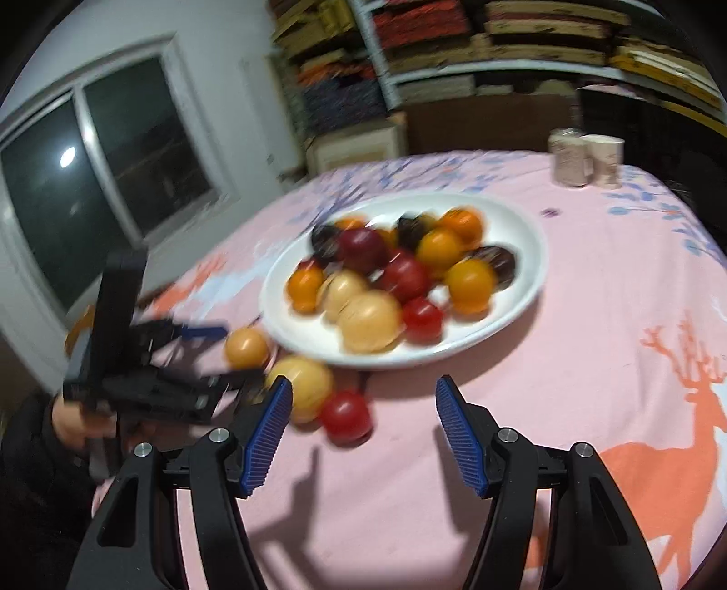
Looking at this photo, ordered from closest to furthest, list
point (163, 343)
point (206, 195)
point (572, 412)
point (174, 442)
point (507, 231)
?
point (572, 412) < point (174, 442) < point (163, 343) < point (507, 231) < point (206, 195)

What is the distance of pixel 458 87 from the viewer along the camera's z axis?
0.966 metres

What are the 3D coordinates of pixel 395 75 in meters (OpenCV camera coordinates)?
(0.150, -1.177, 1.034)

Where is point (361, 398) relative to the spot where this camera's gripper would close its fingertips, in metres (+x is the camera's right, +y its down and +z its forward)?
(-0.003, 0.014, 0.025)

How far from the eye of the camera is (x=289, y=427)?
17.2cm

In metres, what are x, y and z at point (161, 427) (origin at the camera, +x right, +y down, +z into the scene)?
(-0.192, 0.111, 0.194)

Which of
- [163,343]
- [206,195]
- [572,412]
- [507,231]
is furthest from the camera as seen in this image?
[206,195]

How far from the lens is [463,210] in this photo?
233 mm

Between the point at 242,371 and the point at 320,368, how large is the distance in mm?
70

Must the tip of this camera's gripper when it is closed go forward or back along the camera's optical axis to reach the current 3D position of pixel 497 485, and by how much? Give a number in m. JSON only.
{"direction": "back", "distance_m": 0.070}

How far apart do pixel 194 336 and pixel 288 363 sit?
149 millimetres

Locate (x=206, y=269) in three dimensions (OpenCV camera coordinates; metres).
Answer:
(-0.273, -0.068, 0.422)

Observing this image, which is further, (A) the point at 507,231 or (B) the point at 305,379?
(A) the point at 507,231

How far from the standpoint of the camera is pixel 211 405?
5.95 inches

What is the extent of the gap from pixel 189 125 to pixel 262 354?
154.8 centimetres

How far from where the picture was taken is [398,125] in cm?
116.5

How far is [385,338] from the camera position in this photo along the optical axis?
0.179 meters

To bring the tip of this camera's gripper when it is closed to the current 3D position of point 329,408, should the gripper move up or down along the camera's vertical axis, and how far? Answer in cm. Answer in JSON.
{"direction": "down", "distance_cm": 1.9}

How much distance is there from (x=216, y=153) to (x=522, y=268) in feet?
5.078

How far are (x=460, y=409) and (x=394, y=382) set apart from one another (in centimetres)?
9.0

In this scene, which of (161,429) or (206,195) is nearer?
(161,429)

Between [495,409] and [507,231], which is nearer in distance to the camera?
[495,409]

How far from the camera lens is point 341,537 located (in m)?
0.107

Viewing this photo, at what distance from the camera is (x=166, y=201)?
1.082m

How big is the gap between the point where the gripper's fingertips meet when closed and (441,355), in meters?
0.044

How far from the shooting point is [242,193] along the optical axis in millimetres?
1343

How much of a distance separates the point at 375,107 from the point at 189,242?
122.9 cm
